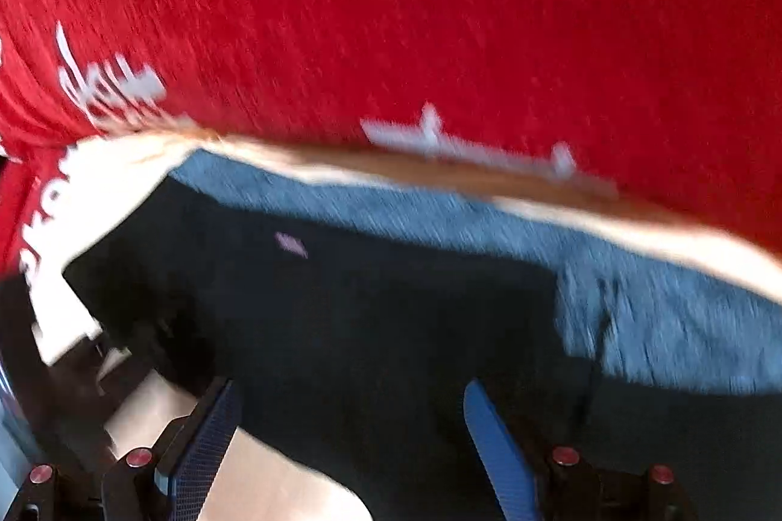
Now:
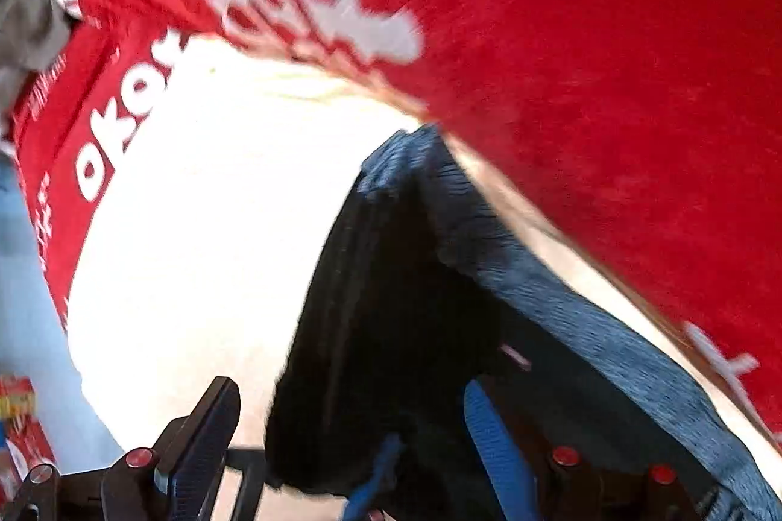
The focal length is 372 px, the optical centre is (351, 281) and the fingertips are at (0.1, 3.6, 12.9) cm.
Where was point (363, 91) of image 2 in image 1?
[181, 137]
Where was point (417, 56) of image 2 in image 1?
[164, 88]
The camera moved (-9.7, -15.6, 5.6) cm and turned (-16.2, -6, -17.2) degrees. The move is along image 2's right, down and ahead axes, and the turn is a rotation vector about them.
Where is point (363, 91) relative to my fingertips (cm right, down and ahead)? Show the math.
Match in image 1: (181, 137)
Lens distortion: too large to triangulate
Estimated depth ~ 24.5 cm
Right of the camera ~ 0.8 cm
Down from the camera ~ -13.7 cm
From the fingertips = (right, down, depth) - fingertips = (0.8, -13.7, 24.5) - (0.1, 3.6, 12.9) = (0.7, -17.3, 11.6) cm
Between the fingers? no
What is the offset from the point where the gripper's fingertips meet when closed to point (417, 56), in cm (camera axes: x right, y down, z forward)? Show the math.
Match in image 1: (164, 88)
Lens distortion: too large to triangulate
Estimated depth ~ 14.7 cm
Right of the camera ~ 3.0 cm
Down from the camera ~ -10.4 cm
From the fingertips = (right, down, depth) - fingertips = (3.0, -10.4, 14.7) - (0.1, 3.6, 12.9) = (2.9, -14.0, 1.8) cm
Between the fingers? no
